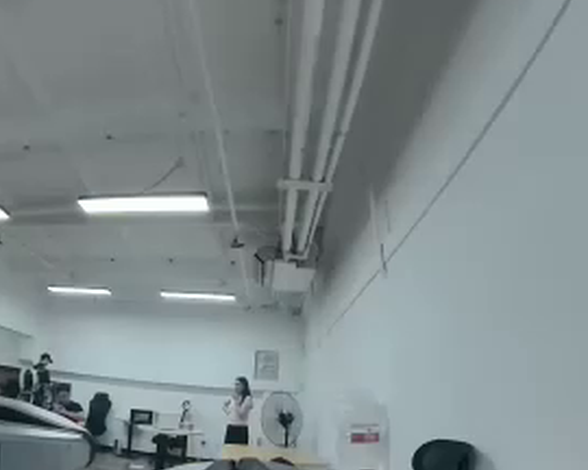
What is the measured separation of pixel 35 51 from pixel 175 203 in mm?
1797

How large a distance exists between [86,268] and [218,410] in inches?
134.43

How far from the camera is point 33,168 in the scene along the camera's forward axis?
319.2cm

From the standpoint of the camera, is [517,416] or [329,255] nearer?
[517,416]

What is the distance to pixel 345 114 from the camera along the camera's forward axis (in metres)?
1.840

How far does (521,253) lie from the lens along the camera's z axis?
2.986 ft

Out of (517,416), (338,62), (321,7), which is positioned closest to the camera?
(517,416)

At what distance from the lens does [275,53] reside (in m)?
2.516

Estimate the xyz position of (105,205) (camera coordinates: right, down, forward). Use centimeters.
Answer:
(-170.3, -32.6, 275.2)

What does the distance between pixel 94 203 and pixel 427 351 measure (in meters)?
2.872

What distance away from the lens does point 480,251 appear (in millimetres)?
1131

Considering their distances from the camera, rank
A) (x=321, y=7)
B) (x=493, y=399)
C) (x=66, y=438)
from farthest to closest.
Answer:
(x=321, y=7) > (x=493, y=399) > (x=66, y=438)

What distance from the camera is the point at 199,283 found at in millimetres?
5242

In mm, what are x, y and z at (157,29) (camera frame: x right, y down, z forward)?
(-953, -1596, 2242)

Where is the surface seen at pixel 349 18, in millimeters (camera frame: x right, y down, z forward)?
(254, -930, 1353)

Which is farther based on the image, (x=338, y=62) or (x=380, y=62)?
(x=380, y=62)

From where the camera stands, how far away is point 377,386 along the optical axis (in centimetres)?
200.5

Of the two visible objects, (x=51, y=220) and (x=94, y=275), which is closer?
(x=51, y=220)

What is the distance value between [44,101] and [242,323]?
13.684 feet

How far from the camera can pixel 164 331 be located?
509.4 centimetres

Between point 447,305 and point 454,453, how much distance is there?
592 millimetres

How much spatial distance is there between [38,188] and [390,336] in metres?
4.268

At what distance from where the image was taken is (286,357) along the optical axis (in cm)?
515.7
